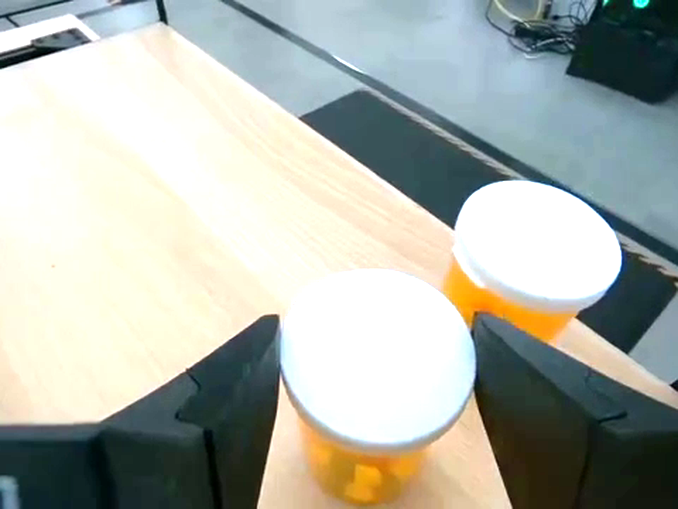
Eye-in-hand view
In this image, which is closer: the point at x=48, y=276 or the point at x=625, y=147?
the point at x=48, y=276

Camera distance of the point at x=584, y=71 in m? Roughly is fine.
2.4 m

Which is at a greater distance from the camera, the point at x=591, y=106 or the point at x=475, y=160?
the point at x=591, y=106

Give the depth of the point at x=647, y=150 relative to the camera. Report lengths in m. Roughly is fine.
2.0 m

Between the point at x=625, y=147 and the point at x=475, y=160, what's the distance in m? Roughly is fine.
0.7 m

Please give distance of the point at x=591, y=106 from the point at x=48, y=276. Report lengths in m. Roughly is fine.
2.5 m

